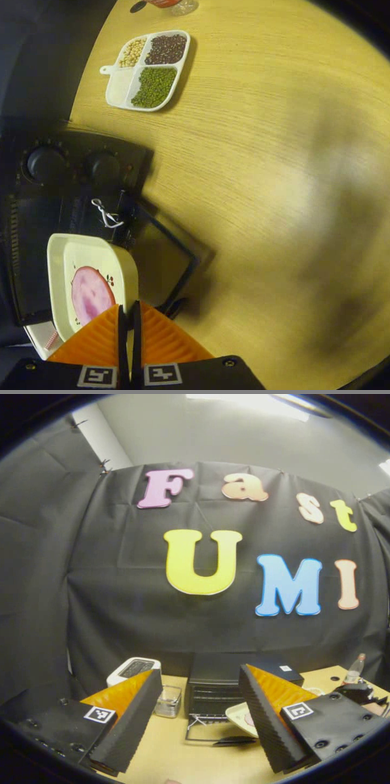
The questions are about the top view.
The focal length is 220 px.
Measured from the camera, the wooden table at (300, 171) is 18.3 cm away.
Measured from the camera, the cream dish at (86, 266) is 16.5 cm away.
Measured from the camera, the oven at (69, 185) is 20.0 cm away.
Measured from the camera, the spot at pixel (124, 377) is 5.2 cm away.
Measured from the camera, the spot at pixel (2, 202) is 14.3 cm away.
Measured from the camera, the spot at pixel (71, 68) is 36.6 cm away.
